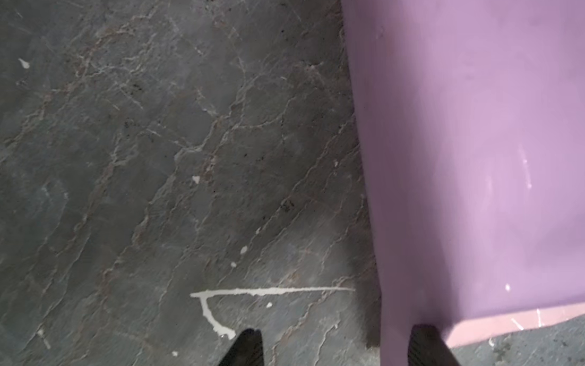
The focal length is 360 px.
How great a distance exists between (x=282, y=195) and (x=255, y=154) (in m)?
0.020

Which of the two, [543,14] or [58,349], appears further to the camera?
[58,349]

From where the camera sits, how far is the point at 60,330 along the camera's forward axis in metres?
0.168

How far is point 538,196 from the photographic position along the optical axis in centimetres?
7.3

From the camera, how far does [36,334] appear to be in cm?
16.9

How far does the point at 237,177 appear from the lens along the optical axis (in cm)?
15.6

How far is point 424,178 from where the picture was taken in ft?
0.256

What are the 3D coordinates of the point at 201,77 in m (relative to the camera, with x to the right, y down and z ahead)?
(-0.037, -0.042, 0.151)

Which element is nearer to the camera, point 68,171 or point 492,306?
point 492,306

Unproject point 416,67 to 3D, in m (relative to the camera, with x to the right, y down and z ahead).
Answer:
(0.027, -0.024, 0.073)

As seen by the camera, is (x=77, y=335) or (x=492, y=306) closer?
(x=492, y=306)

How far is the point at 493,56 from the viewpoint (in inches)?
2.73

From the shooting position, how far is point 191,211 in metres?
0.159

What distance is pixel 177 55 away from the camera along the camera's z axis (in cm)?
15.1

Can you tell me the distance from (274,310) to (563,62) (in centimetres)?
13.7

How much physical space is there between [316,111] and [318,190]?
0.104 feet

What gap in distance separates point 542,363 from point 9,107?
0.831 feet

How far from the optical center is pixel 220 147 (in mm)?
154

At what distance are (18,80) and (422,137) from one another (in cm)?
16.3

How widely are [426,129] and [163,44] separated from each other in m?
0.120

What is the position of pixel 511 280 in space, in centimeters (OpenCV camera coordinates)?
(5.0, 2.0, 7.7)
